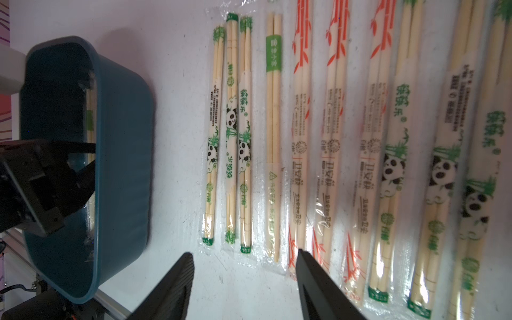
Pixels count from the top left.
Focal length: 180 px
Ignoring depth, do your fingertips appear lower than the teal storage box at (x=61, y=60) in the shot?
Yes.
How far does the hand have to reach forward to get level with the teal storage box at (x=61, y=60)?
Around 6.3 in to go.
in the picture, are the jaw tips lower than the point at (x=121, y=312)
No.
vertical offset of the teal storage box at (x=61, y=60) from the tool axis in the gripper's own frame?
It's 3.6 in up.
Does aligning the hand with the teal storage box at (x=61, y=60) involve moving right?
no
